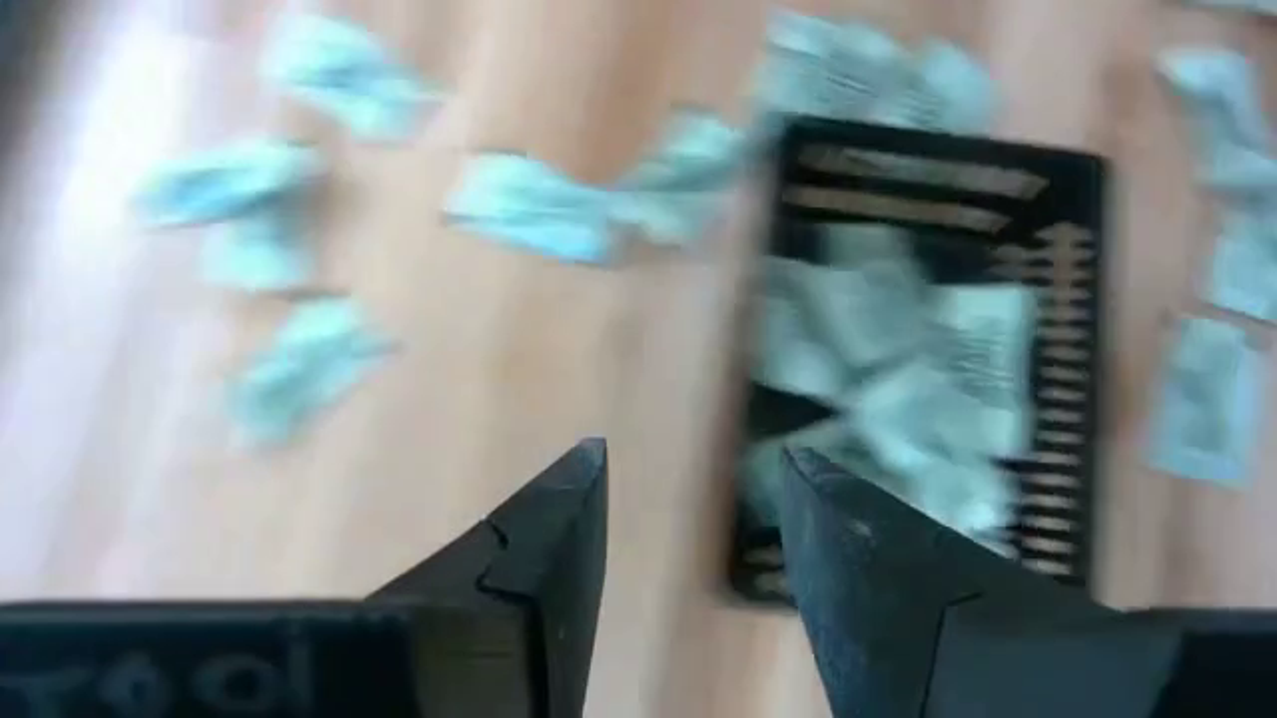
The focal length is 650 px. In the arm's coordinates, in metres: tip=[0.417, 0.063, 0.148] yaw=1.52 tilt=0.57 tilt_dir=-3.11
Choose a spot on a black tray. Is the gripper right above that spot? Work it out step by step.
Black tray: at (1000, 208)
Going straight down, the gripper lands at: (690, 494)
Gap right in the image: about 0.116 m
Gap up in the image: about 0.102 m
Image right, in the arm's axes = (cos(yaw), sin(yaw)) = (cos(1.52), sin(1.52)) = (0.051, 0.999)
Image up, in the arm's axes = (-sin(yaw), cos(yaw)) = (-0.999, 0.051)
Move = gap right * image right + gap up * image up = 0.116 * (0.051, 0.999) + 0.102 * (-0.999, 0.051) = (-0.096, 0.121) m
Target = tip + move = (0.417, 0.063) + (-0.096, 0.121) = (0.321, 0.184) m
Length of the move = sqrt((-0.096)^2 + 0.121^2) = 0.154 m
Lined up (within 0.02 m)? 0.154 >= 0.02, so no
